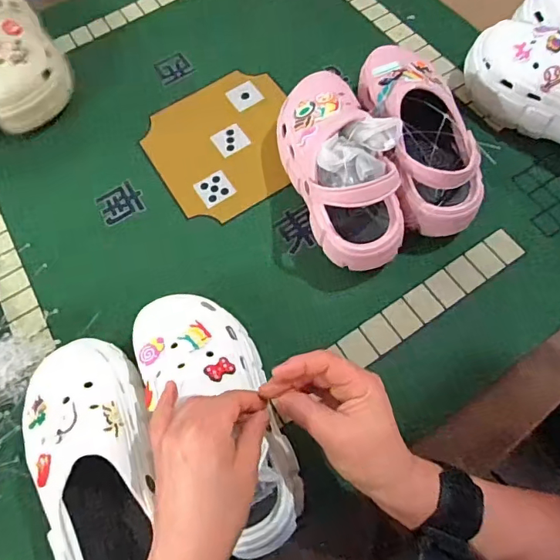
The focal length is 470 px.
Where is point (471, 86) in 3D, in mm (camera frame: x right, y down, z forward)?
(269, -271, 628)

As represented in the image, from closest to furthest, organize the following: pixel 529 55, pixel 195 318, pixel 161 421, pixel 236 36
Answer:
1. pixel 161 421
2. pixel 195 318
3. pixel 529 55
4. pixel 236 36

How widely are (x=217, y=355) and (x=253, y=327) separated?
0.349 ft

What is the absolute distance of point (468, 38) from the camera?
26.27 inches

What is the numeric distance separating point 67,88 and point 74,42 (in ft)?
0.395

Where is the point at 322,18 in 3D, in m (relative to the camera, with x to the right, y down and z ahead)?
(0.071, -0.435, 0.735)

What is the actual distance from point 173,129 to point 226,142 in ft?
0.276

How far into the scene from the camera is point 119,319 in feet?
1.836

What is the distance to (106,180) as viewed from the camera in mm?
642

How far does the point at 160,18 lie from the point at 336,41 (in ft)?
0.976

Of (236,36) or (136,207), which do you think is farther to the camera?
(236,36)

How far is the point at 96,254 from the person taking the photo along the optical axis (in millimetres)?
593

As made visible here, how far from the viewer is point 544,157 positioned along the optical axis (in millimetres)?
594

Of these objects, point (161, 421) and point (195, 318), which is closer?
point (161, 421)

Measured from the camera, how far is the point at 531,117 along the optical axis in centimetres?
57.7

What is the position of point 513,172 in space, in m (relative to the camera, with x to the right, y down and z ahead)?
(0.293, -0.136, 0.574)

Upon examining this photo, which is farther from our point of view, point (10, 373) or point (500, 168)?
point (500, 168)

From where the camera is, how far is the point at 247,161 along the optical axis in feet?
2.048

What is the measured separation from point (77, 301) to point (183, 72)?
0.378 m

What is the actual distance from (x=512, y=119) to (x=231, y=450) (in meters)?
0.540

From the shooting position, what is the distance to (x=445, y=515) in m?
0.369

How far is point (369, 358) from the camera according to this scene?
52.5cm

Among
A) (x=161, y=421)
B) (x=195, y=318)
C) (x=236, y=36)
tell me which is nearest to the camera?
(x=161, y=421)
